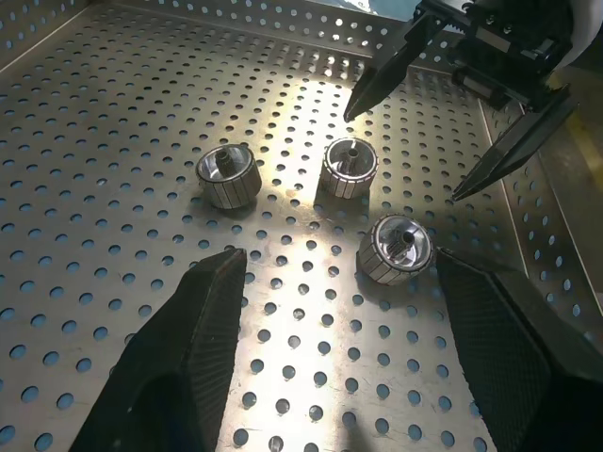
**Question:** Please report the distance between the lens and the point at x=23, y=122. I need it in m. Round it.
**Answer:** About 0.25 m.

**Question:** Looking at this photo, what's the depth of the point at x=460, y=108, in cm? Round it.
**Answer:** About 34 cm.

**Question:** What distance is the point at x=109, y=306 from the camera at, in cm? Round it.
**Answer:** About 18 cm.

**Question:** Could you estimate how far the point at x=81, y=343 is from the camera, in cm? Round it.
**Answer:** About 17 cm.

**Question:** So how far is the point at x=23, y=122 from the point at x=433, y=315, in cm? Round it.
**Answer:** About 29 cm.

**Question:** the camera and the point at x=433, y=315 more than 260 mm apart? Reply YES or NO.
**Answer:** NO.

